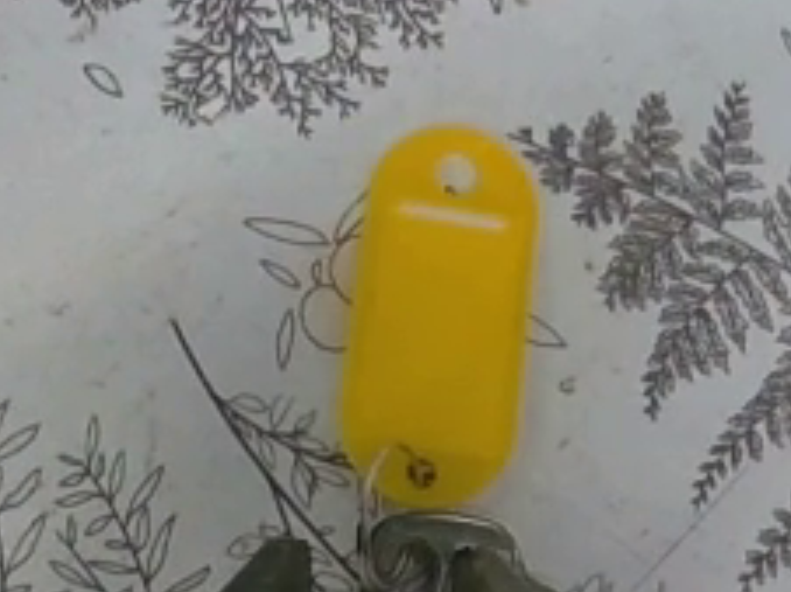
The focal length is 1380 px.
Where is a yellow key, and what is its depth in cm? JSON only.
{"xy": [446, 257], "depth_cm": 17.1}
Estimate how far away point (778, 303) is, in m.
0.181
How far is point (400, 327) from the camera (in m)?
0.168
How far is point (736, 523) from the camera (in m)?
0.174
